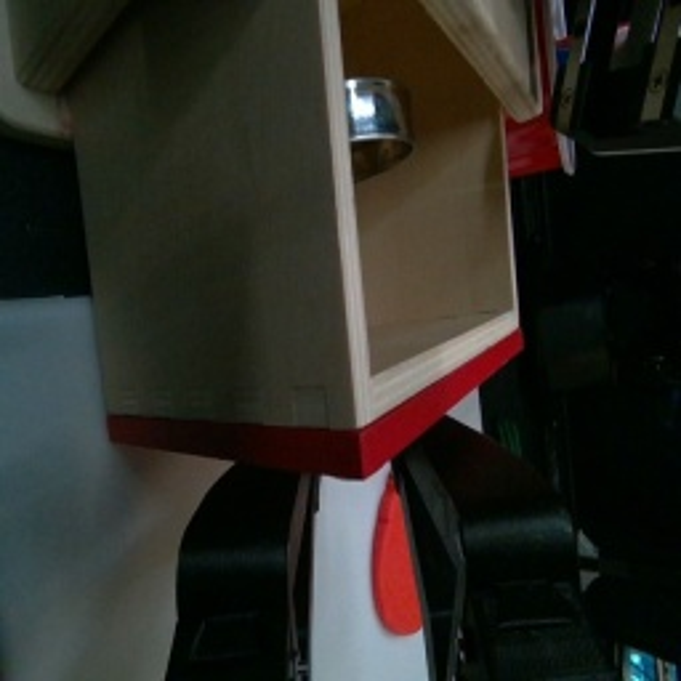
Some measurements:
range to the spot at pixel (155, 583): 136 mm
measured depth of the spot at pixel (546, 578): 73 mm
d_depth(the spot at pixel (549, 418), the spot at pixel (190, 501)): 395 mm
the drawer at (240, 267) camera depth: 81 mm
